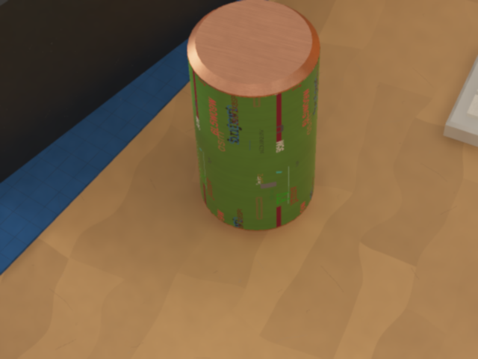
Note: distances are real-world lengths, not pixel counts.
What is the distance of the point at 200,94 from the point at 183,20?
6.41 inches

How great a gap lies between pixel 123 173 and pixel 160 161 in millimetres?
23

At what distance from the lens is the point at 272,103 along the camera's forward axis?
0.53 metres

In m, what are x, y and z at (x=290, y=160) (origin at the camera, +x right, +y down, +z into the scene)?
(0.027, -0.010, 0.567)

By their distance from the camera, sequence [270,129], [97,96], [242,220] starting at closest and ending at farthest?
[270,129]
[242,220]
[97,96]

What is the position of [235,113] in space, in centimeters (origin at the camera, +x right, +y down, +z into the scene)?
(-0.2, -3.2, 53.1)

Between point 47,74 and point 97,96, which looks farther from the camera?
point 97,96

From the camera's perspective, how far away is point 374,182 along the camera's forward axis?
0.63 meters

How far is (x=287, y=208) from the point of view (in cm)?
60.0

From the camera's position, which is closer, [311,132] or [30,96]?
[311,132]

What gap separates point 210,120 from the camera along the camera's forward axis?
21.55 inches

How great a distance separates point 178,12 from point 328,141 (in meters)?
0.13

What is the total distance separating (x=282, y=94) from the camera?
52.3 centimetres

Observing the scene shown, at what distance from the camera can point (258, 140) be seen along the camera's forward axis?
54.6 centimetres

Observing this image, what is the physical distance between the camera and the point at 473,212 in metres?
0.62

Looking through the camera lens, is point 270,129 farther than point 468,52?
No

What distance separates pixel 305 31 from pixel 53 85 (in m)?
0.17

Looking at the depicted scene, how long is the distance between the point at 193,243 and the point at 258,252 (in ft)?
0.12

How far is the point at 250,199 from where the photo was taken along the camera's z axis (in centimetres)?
58.6

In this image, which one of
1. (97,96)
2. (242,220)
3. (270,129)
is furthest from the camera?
(97,96)

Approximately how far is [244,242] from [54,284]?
108mm

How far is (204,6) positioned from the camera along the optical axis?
699mm

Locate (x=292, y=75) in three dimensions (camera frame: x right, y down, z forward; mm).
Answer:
(26, -50, 522)
